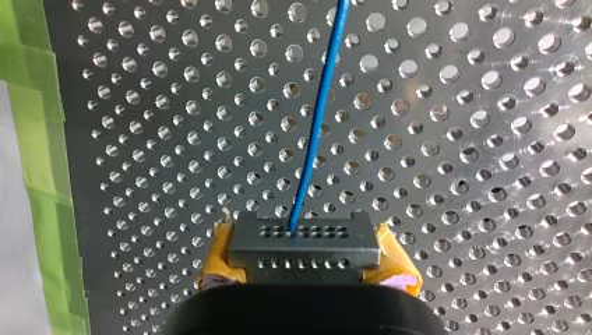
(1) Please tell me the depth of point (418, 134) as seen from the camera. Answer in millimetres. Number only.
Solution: 228
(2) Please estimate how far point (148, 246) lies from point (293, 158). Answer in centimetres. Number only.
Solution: 14
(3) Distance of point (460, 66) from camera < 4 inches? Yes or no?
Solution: No.
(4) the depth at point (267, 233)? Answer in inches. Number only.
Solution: 5
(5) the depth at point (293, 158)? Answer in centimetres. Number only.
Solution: 25
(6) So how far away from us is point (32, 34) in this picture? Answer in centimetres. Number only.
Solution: 26
